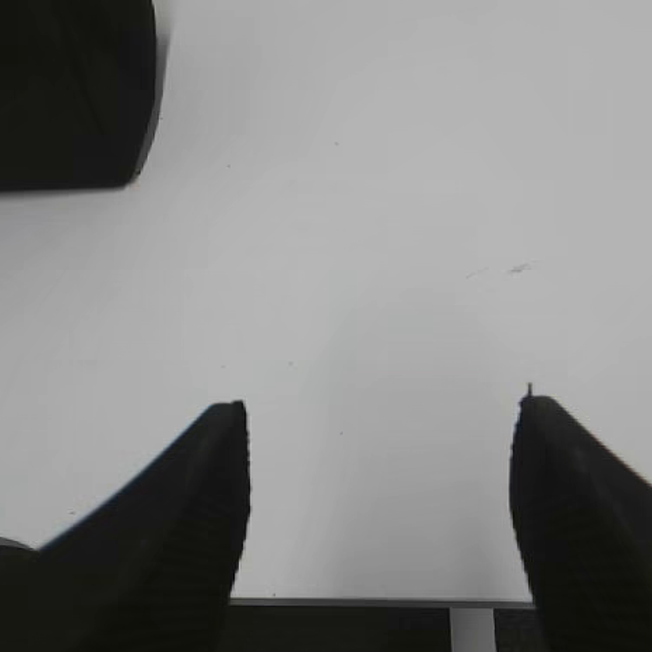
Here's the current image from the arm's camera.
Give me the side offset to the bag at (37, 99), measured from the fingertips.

left 18.6 centimeters

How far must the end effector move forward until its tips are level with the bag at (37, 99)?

approximately 30.4 centimeters

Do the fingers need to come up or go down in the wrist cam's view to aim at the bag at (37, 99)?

up

